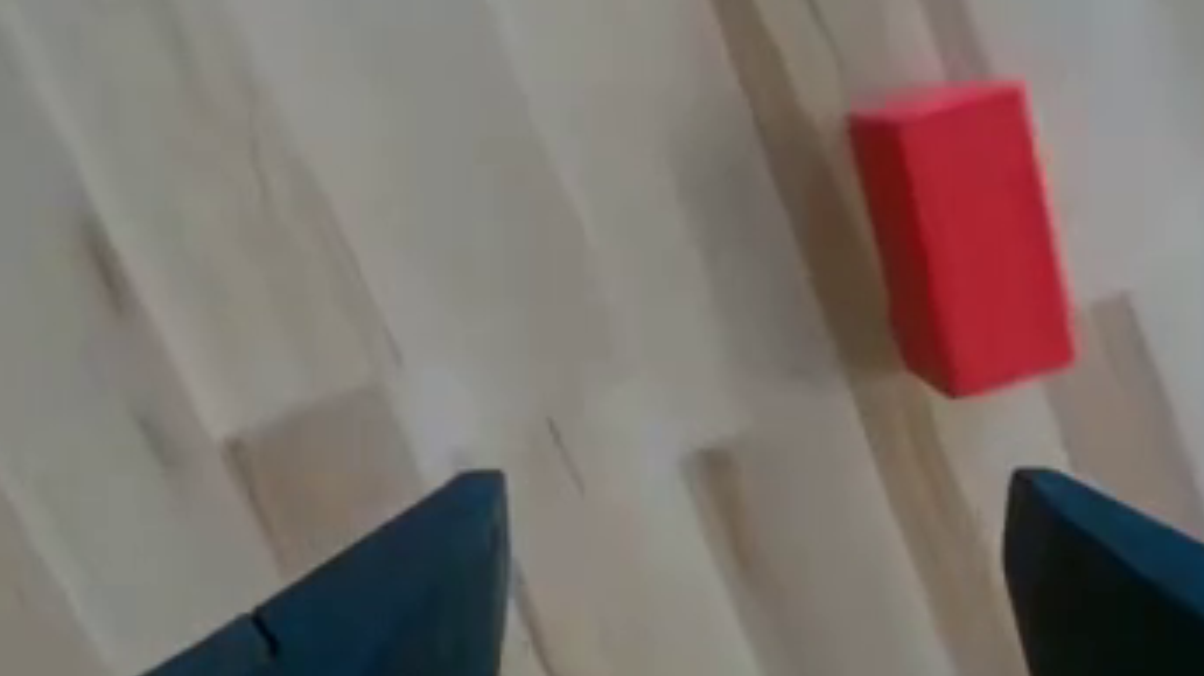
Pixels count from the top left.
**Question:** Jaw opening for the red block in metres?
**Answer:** 0.035 m

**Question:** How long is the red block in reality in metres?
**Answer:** 0.063 m

